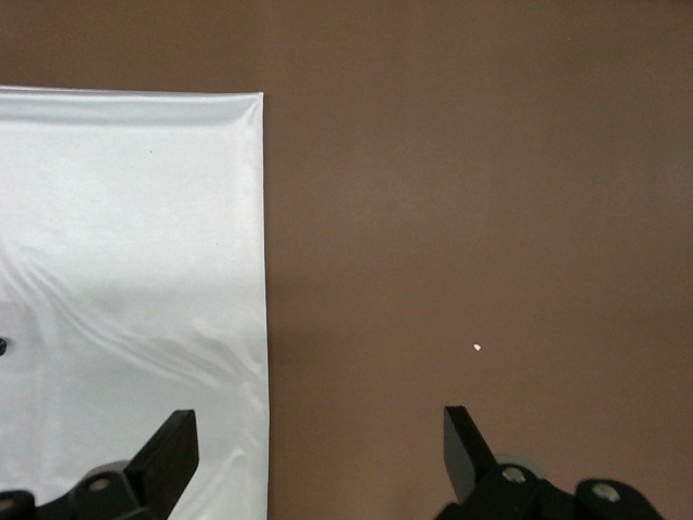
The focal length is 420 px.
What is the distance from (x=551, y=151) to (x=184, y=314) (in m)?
0.564

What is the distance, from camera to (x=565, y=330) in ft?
2.015

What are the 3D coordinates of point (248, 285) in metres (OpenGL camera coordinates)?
(-0.138, -0.033, -0.575)

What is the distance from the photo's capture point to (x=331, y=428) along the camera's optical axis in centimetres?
59.9

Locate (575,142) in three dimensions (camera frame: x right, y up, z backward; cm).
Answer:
(32.4, 17.1, -59.6)

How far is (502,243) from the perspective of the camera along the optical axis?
598 millimetres

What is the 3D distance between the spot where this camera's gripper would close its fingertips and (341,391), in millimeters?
450

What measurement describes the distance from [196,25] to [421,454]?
26.47 inches

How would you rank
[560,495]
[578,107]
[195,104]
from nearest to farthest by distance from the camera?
[560,495]
[195,104]
[578,107]

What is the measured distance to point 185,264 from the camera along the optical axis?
1.863 ft

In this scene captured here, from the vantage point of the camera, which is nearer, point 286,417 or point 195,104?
point 195,104

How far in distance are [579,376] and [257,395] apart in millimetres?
475

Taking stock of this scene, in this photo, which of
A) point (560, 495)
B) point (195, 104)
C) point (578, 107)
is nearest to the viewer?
point (560, 495)

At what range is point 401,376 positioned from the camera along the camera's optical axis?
601 millimetres

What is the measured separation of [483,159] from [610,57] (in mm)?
234

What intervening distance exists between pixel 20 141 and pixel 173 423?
588mm

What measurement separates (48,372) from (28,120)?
1.094 feet

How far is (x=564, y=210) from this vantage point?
602mm

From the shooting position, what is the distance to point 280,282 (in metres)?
0.579

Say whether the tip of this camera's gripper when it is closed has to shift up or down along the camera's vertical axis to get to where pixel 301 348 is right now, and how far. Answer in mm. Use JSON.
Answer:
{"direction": "down", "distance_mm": 62}

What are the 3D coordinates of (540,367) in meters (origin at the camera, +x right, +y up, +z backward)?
(0.283, -0.157, -0.615)

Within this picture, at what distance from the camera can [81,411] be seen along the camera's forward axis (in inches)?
22.38

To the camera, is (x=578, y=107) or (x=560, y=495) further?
(x=578, y=107)

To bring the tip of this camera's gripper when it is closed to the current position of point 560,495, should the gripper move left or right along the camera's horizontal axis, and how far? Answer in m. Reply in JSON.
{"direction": "right", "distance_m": 0.064}

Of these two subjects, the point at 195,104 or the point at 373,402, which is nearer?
the point at 195,104

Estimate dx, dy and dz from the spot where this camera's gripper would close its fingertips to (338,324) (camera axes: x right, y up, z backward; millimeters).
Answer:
(-4, -28, -425)

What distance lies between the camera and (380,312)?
0.592 meters
